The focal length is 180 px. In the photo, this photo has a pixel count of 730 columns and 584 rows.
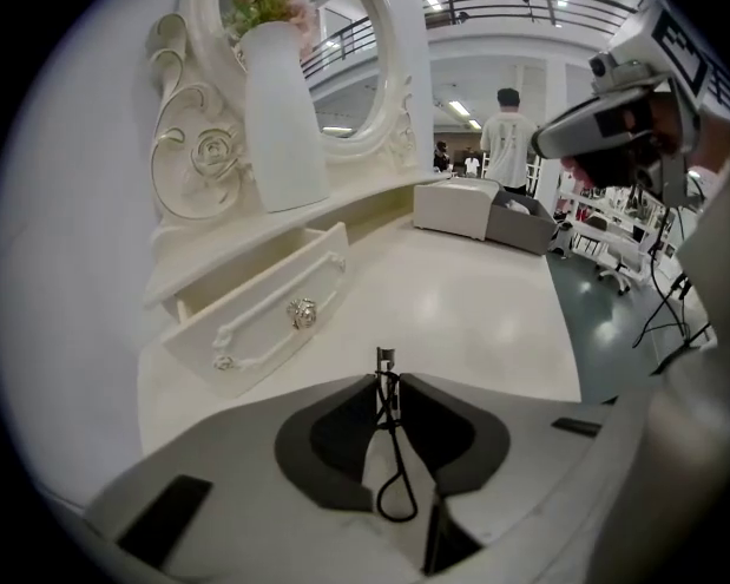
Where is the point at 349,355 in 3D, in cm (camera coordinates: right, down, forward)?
(-1.3, 5.2, 13.9)

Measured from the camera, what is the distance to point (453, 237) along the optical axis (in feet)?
0.936

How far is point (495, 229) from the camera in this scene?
241 mm

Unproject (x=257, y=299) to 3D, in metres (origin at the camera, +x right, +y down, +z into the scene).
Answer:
(-0.068, 0.005, 0.104)

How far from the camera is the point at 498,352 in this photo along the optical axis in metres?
0.116

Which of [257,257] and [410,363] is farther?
[257,257]

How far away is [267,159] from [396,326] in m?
0.225

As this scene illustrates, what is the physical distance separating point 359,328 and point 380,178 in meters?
0.374

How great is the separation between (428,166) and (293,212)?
29.33 inches

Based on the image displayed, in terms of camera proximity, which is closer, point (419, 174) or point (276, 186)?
point (276, 186)

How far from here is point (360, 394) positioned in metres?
0.085

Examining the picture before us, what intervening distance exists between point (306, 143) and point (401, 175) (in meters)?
0.359

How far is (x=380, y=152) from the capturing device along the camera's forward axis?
0.380 meters

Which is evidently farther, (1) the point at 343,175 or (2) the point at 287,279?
(1) the point at 343,175

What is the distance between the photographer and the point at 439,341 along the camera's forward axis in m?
0.136

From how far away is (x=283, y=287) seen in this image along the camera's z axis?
4.61 inches

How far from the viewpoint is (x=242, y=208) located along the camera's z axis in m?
0.210

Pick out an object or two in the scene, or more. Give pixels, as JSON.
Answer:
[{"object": "thin black wire eyelash curler", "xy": [392, 420]}]
